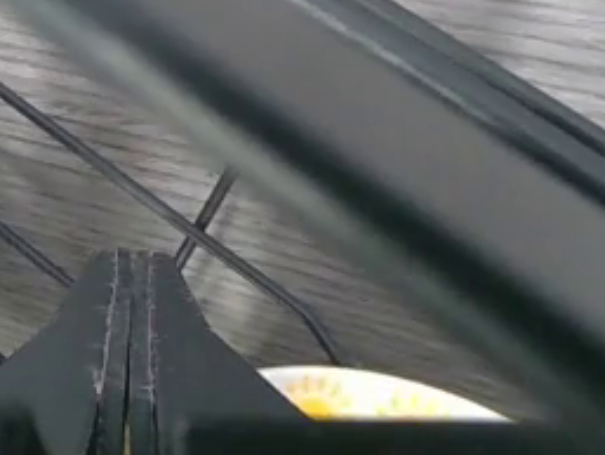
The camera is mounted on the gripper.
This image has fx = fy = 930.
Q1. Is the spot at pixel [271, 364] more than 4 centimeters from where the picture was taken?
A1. yes

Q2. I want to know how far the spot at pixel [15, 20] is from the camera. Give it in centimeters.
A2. I'd say 18.9 centimeters.

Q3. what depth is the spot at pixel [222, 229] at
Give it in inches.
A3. Approximately 7.5 inches.

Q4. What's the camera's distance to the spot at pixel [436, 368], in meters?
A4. I'd say 0.184 meters.

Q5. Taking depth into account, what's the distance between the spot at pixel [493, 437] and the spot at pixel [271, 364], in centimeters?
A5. 6.1 centimeters or so.

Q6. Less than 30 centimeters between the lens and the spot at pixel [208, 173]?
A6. yes

